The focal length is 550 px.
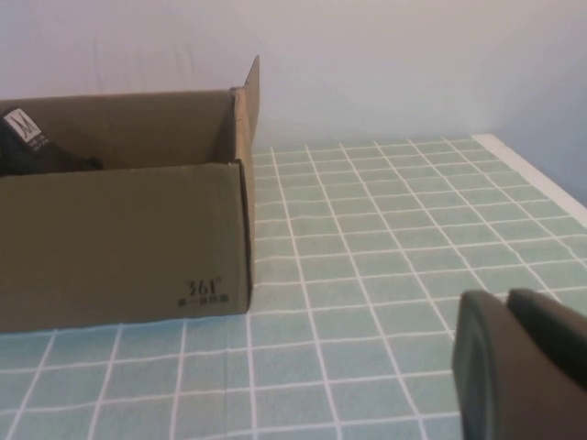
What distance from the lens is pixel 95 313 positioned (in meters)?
0.423

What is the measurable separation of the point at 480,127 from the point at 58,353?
24.54 inches

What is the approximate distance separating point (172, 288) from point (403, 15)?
0.481m

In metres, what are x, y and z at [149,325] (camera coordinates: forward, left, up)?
(0.430, 0.109, -0.073)

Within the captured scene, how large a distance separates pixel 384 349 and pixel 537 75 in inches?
21.21

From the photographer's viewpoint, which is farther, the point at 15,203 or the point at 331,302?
the point at 331,302

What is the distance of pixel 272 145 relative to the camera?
76.8 cm

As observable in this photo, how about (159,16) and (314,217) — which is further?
(159,16)

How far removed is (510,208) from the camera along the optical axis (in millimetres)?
598

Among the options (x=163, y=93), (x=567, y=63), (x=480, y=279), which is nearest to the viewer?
(x=480, y=279)

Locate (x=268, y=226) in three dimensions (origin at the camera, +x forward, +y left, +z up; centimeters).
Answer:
(57.1, 2.3, 0.5)

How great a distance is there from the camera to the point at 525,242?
531 millimetres

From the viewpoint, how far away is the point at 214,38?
0.684 m

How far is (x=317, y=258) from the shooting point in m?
0.514

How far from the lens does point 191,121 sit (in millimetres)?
553

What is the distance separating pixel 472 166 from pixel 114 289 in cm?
48.1

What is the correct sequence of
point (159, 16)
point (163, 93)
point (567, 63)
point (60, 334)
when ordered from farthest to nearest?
point (567, 63), point (159, 16), point (163, 93), point (60, 334)

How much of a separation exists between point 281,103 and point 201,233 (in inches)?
15.25

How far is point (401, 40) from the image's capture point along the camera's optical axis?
0.717m

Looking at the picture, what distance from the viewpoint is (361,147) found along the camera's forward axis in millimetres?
779

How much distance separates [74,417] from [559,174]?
0.749 meters

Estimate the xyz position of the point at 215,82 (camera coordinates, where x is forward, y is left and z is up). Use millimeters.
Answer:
(710, 96, 191)

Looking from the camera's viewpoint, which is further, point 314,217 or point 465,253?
point 314,217
